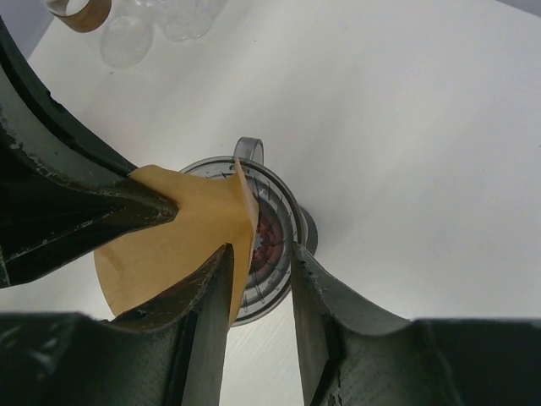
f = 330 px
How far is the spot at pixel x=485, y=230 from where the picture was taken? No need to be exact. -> ~14 in
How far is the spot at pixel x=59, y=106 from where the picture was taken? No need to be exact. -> ~5 in
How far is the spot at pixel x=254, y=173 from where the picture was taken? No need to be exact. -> ~8 in
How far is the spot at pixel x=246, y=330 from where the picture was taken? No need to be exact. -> ~16 in
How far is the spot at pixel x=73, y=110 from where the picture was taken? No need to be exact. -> ~19 in
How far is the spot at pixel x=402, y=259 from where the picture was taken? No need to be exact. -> ~15 in
